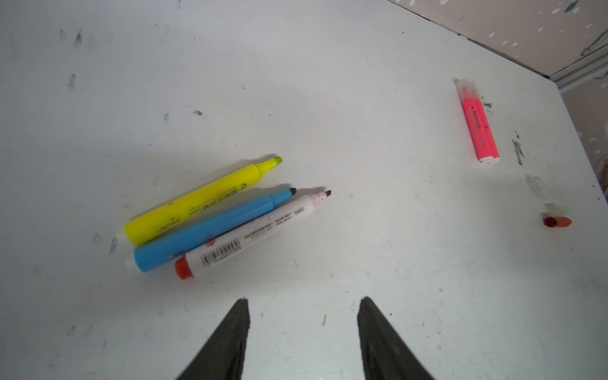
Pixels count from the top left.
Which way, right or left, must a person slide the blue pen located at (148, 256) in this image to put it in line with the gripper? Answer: right
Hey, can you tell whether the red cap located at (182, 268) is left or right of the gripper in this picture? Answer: left
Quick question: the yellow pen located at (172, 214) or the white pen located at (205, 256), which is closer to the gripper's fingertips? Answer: white pen
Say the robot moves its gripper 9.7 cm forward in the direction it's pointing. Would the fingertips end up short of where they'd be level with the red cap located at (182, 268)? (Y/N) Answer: N
